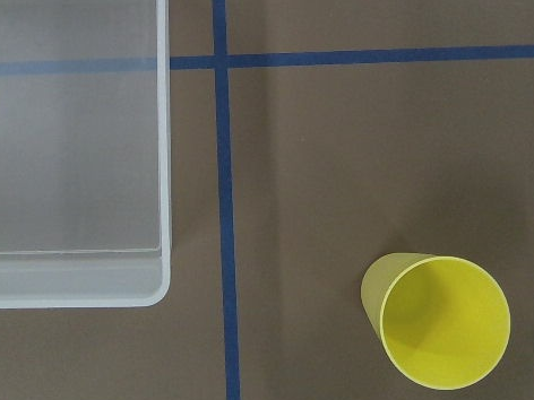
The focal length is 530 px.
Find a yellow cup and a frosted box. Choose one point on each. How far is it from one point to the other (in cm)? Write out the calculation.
Yellow cup: pixel (442, 321), depth ≈ 36.8 cm
Frosted box: pixel (165, 156), depth ≈ 29.8 cm
Difference across the image ≈ 22.0 cm
Depth difference = 36.8 - 29.8 = 7.0 cm
Straight-line distance = √(difference across the image² + depth difference²) = √(22.0² + 7.0²) = 23.1 cm
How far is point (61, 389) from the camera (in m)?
0.38
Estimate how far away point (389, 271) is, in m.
0.34
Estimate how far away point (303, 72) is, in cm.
39.9
